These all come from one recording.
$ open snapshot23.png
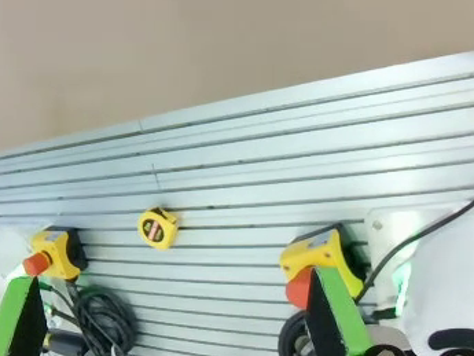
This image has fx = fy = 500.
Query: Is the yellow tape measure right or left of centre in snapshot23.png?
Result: left
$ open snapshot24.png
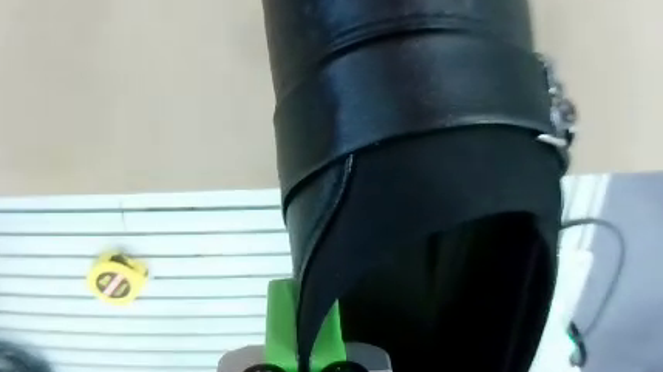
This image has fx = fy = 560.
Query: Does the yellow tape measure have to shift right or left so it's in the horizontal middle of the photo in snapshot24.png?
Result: right
